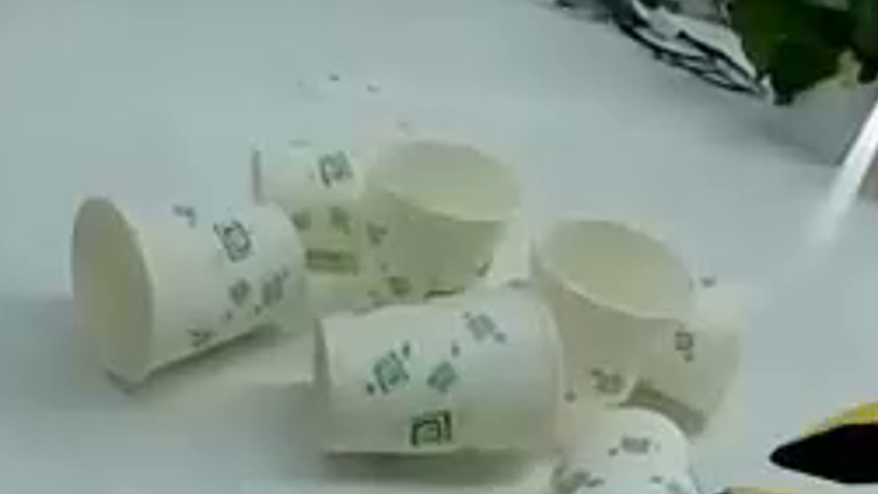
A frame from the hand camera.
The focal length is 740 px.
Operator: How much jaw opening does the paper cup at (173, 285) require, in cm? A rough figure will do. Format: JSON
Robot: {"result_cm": 6}
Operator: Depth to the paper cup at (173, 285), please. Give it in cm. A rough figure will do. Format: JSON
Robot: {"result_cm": 26}
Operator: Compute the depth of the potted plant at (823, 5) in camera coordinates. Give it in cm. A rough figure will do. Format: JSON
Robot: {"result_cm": 76}
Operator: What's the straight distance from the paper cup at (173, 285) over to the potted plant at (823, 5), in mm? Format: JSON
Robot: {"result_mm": 776}
